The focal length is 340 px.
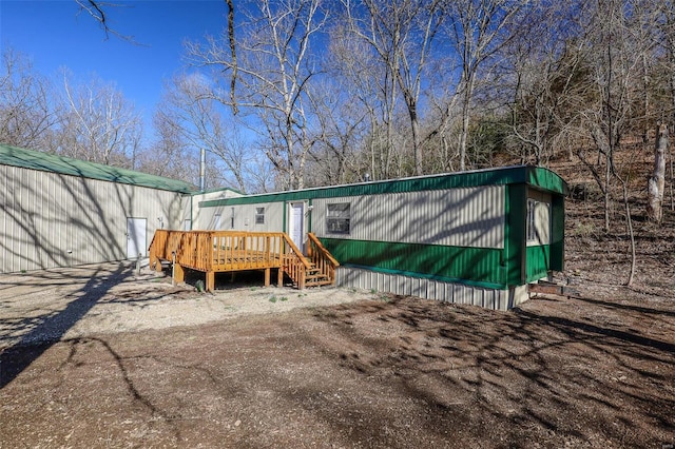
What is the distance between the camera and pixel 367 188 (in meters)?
8.74

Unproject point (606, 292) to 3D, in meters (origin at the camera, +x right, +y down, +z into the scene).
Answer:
(6.24, 1.57, 7.88)

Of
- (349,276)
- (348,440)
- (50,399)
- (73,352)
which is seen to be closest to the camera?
(348,440)

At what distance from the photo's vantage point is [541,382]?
3533mm

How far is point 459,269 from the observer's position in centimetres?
700

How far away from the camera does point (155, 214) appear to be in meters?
15.6

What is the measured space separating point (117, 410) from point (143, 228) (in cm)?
1404

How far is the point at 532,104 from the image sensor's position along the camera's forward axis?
14117 millimetres

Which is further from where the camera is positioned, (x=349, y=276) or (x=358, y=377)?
(x=349, y=276)

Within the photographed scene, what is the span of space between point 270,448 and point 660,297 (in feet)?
29.0

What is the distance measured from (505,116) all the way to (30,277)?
19640 mm

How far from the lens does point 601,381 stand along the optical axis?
3545 millimetres

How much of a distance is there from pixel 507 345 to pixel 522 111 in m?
13.4

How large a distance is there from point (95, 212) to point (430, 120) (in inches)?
680

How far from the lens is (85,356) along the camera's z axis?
413 centimetres

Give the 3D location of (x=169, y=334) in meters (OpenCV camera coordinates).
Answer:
(-2.49, 1.63, 5.05)

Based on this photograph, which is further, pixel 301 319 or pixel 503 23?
pixel 503 23

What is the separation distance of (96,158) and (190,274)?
22.5 meters

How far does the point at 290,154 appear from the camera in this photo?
63.1ft

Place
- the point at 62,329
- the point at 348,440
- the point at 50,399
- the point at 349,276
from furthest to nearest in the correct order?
the point at 349,276
the point at 62,329
the point at 50,399
the point at 348,440

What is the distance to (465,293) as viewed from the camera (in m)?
6.92

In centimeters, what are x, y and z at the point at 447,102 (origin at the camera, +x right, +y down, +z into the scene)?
(531, -587, 1639)

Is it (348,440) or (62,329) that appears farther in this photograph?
(62,329)
